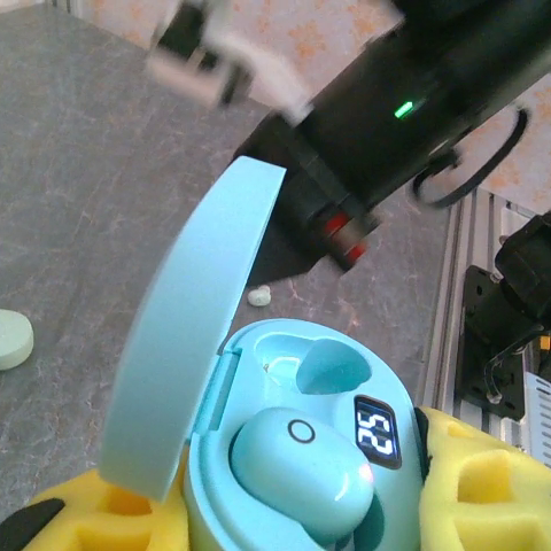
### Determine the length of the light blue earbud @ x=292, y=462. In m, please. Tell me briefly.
The longest visible dimension of the light blue earbud @ x=292, y=462 is 0.022m.

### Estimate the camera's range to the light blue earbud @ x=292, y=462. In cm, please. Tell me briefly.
The depth of the light blue earbud @ x=292, y=462 is 6.5cm.

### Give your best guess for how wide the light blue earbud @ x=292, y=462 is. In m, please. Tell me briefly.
For the light blue earbud @ x=292, y=462, the width is 0.015m.

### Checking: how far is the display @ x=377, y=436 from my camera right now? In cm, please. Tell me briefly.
Looking through the camera, the display @ x=377, y=436 is about 8.1cm away.

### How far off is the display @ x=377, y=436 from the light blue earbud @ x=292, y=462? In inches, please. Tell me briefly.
The segment joining the light blue earbud @ x=292, y=462 and the display @ x=377, y=436 has a length of 0.9in.

